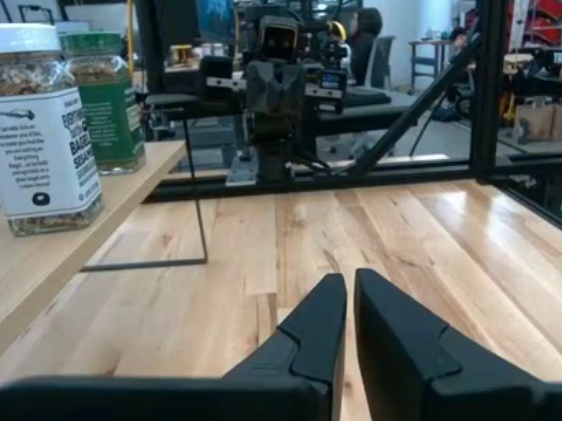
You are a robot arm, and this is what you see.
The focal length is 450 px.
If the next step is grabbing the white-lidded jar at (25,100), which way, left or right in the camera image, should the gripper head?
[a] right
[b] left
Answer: b
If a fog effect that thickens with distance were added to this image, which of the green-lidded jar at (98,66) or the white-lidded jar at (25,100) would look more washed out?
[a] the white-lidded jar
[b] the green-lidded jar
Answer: b
